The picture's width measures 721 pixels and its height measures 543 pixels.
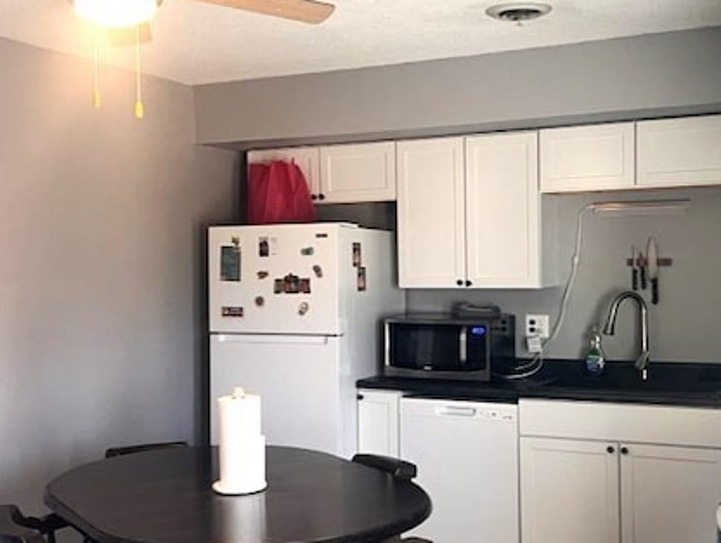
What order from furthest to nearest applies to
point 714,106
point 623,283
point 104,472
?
1. point 623,283
2. point 714,106
3. point 104,472

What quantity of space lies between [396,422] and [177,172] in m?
1.55

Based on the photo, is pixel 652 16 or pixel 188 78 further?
pixel 188 78

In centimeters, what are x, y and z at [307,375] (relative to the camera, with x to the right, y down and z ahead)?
(-23, 46, 438)

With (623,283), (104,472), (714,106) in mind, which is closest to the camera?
(104,472)

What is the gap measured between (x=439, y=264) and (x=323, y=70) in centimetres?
101

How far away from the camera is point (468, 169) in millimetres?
4357

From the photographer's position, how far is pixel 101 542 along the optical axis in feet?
7.92

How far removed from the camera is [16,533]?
8.33ft

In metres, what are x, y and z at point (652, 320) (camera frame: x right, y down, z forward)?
(1.30, 0.22, 4.37)

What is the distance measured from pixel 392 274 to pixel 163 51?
61.0 inches

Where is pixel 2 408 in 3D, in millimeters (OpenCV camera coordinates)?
(-1345, 515, 3735)

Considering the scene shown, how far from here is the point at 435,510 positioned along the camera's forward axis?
4.27 meters

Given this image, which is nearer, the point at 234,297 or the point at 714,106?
the point at 714,106

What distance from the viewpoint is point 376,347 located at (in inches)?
184

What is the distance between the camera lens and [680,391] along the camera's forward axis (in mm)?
3890

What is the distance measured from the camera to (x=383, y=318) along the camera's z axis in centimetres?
470

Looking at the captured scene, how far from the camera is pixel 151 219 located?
449 cm

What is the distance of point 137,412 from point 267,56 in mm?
1666

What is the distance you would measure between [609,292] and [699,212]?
20.9 inches

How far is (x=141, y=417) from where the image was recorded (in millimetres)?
4434

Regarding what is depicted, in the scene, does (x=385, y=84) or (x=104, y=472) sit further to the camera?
(x=385, y=84)

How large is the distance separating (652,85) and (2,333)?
8.65 feet
